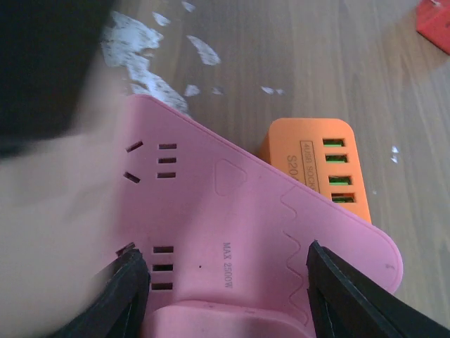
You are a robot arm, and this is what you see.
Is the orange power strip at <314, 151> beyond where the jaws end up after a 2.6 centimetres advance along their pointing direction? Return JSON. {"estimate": true}
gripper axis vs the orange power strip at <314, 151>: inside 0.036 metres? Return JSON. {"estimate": false}
